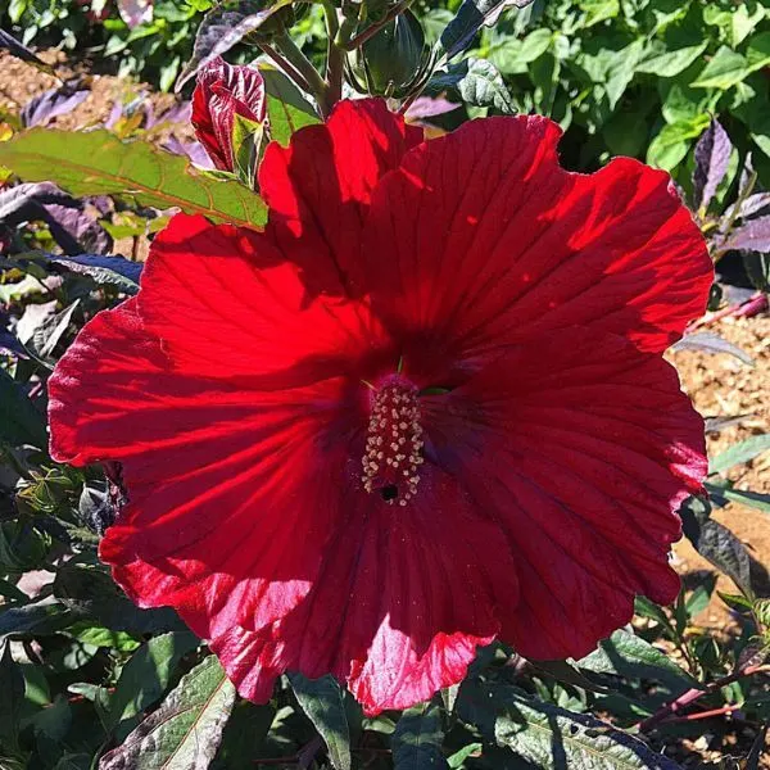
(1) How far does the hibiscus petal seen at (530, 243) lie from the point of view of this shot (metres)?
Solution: about 0.401m
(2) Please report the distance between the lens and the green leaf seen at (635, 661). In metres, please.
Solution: about 0.618m
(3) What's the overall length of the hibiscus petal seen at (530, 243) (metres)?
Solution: about 0.093m
